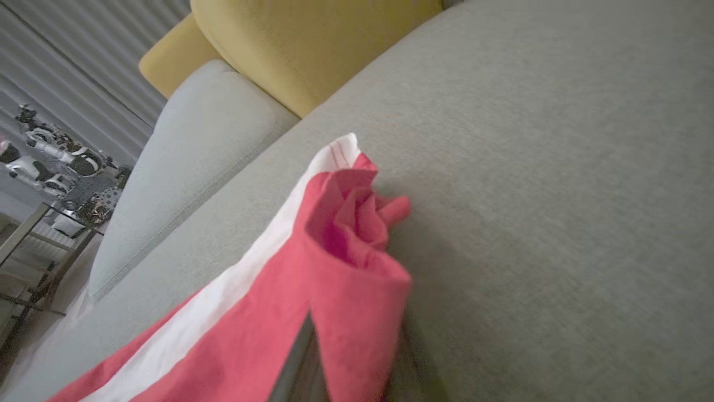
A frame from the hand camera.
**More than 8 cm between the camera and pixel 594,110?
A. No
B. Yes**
B. Yes

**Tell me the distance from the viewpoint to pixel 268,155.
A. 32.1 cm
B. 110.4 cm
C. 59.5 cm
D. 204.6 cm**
A. 32.1 cm

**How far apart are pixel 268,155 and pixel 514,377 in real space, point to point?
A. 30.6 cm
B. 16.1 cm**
A. 30.6 cm

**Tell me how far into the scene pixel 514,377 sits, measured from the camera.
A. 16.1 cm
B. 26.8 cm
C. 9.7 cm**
C. 9.7 cm

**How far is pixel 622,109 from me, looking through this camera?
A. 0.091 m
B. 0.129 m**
B. 0.129 m

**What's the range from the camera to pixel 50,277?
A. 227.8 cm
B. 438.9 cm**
A. 227.8 cm

